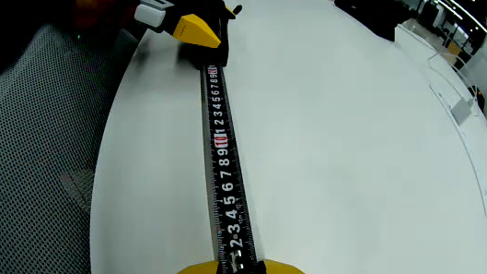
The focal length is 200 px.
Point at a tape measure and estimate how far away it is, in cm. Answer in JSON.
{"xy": [227, 202], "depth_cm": 12.7}
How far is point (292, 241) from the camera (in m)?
0.132
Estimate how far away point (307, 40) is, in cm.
24.3
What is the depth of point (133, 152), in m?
0.164
